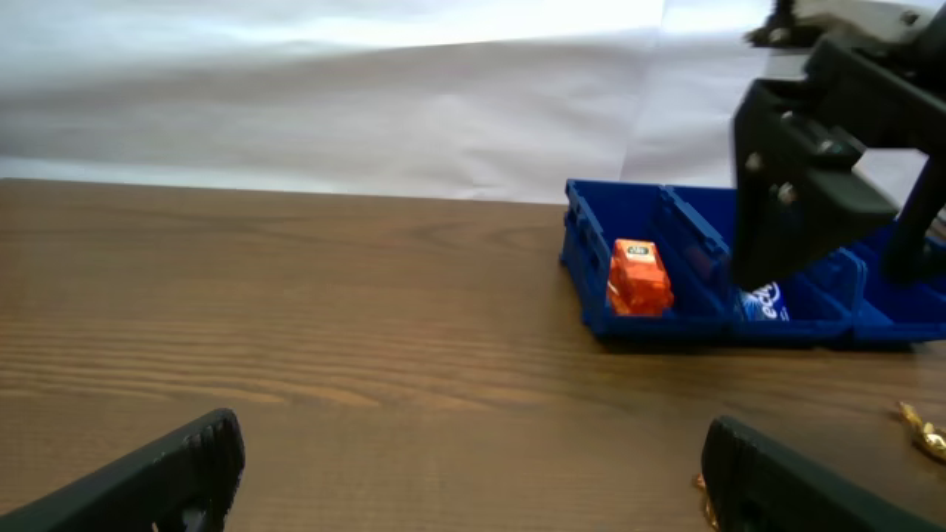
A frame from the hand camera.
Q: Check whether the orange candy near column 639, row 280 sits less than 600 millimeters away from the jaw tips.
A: yes
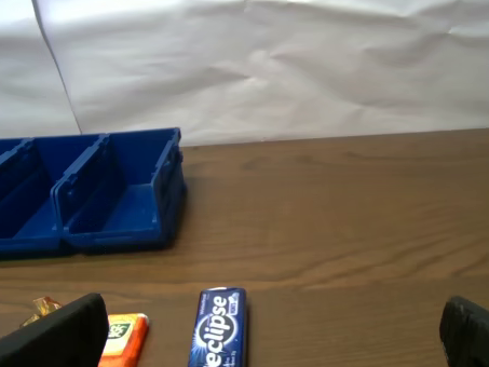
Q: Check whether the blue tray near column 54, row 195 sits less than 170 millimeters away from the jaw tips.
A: no
